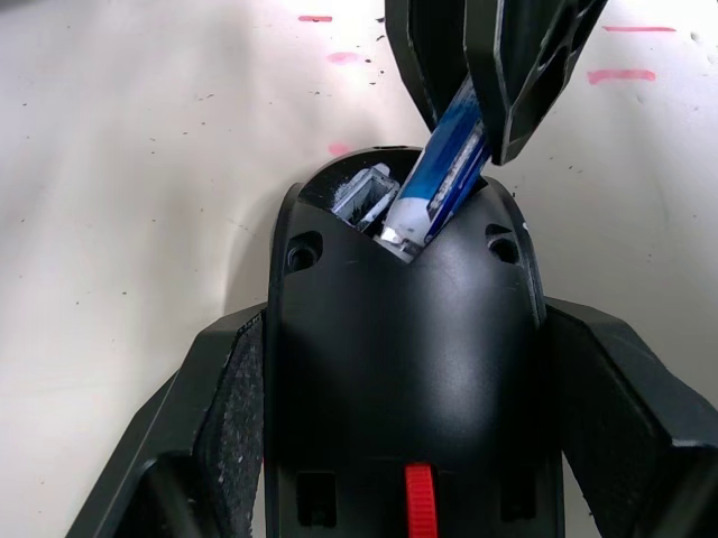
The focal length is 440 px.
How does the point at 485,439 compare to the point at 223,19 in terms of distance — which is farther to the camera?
the point at 223,19

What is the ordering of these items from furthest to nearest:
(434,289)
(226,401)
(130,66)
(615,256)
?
(130,66) → (615,256) → (434,289) → (226,401)

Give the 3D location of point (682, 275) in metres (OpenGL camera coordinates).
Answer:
(0.083, -0.001, -0.110)

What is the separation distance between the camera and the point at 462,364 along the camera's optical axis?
81 millimetres

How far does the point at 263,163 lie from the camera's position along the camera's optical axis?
12.5 centimetres

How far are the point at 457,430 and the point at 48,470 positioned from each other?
86mm

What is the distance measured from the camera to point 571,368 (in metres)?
0.07

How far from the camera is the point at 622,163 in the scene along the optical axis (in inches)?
4.83

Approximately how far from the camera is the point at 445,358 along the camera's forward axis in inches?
3.17

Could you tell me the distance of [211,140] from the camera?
0.419ft

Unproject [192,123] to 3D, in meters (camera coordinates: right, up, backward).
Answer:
(-0.048, 0.043, -0.130)

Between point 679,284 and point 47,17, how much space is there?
208 millimetres

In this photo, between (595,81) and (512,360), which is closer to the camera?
(512,360)

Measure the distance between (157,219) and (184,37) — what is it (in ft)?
0.22

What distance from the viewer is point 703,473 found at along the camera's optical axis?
52mm

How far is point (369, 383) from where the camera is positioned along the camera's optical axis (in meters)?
0.08

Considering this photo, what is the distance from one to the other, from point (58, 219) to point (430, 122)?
100 millimetres
